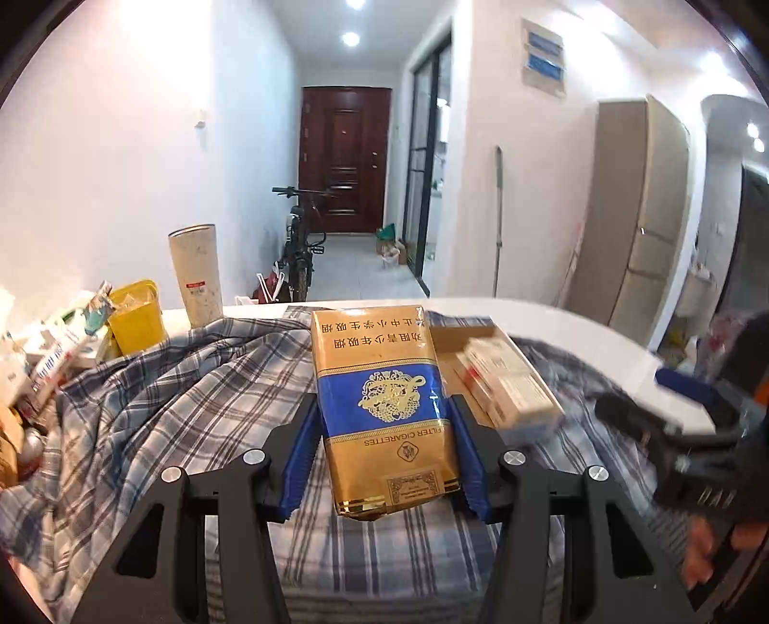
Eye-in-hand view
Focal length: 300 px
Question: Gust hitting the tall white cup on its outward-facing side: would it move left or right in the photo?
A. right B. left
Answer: A. right

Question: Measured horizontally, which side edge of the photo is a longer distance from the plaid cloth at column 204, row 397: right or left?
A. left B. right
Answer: B. right

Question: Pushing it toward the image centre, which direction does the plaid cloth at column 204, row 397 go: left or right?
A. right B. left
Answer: A. right

